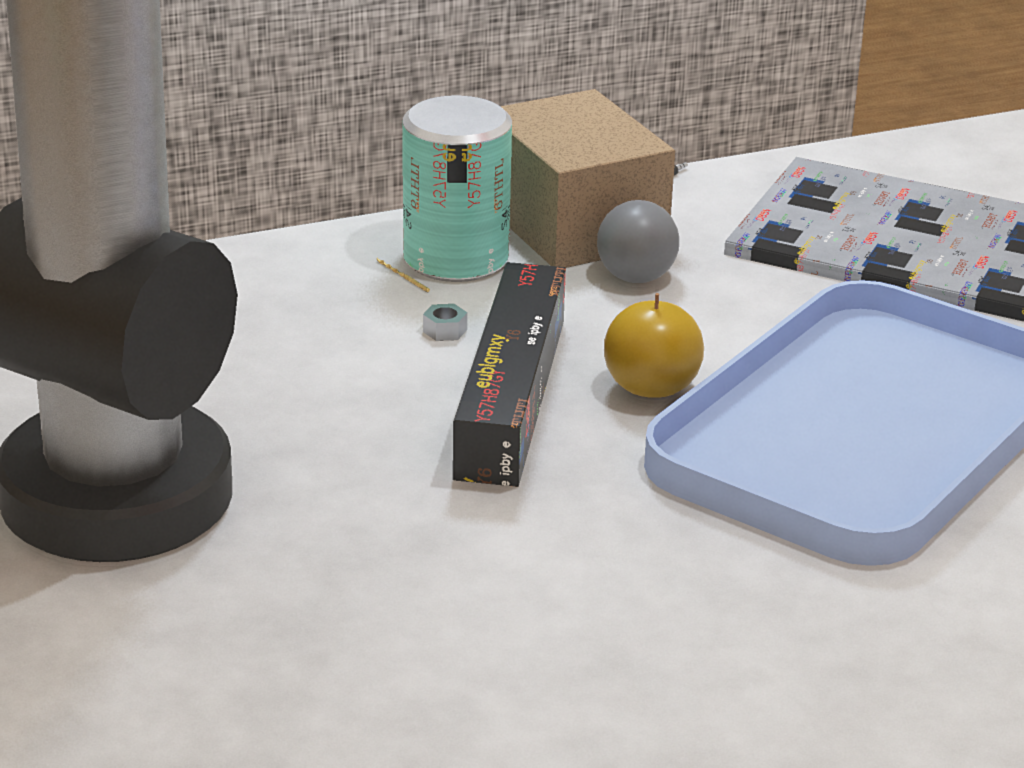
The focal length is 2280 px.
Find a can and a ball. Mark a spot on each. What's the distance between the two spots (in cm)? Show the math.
Can: at (456, 188), depth ≈ 152.8 cm
Ball: at (638, 241), depth ≈ 153.7 cm
Gap in the image plane ≈ 12.7 cm
Depth gap = 153.7 - 152.8 = 0.9 cm
Straight-line distance = √(gap in the image plane² + depth gap²) = √(12.7² + 0.9²) = 12.7 cm
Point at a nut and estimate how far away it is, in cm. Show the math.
Position in the image: (444, 322)
Edge pixels: (423, 322), (466, 322)
Apparent size = 466 - 423 = 43 px
Physical size ≈ 2.8 cm
Distance = focal length · physical size / apparent size = 2280 · 2.8 / 43 = 148.5 cm
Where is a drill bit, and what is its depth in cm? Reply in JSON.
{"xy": [405, 276], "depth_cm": 156.9}
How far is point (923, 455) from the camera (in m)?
1.38
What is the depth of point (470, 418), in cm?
133.4
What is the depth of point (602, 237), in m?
1.55
